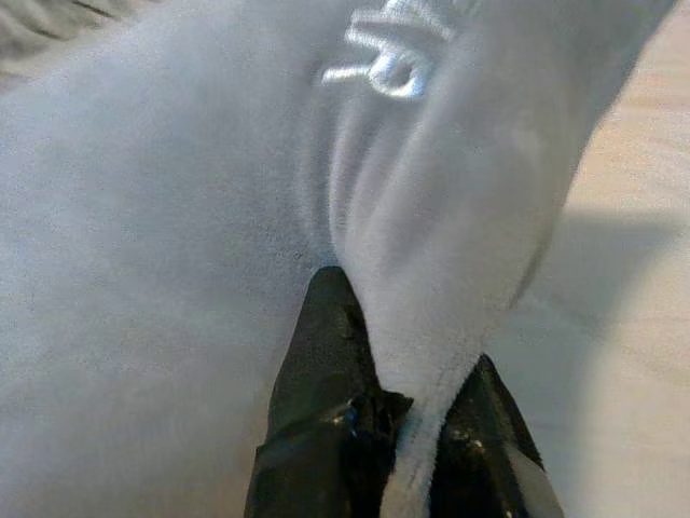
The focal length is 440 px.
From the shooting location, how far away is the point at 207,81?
0.346ft

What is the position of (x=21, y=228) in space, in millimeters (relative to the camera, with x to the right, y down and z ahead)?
(-77, -7, 103)

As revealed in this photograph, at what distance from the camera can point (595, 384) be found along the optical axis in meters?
0.244

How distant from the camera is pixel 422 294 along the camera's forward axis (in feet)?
0.223

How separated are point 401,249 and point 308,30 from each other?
6.4cm

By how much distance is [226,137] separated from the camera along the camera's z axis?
10.2 cm

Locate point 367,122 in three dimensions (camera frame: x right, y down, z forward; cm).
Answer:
(0.5, -2.8, 9.1)

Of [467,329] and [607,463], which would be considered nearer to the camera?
[467,329]

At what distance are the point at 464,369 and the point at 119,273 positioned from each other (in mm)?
78

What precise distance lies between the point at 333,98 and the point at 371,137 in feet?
0.053

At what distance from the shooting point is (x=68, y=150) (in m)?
0.107

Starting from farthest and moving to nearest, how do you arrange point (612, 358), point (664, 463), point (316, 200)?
1. point (612, 358)
2. point (664, 463)
3. point (316, 200)

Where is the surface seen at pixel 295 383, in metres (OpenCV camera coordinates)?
(-0.007, 0.019, 0.064)

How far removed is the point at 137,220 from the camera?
10.1 centimetres

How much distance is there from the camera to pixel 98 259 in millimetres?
100

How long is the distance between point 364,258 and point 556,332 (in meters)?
0.242

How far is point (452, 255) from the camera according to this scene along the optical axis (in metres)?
0.069

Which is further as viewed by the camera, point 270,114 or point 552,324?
point 552,324

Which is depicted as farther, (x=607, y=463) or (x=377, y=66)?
(x=607, y=463)

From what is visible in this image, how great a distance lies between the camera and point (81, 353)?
92mm

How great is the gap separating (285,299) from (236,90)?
51 mm

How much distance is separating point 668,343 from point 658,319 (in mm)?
17

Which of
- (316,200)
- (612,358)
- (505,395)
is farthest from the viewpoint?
(612,358)
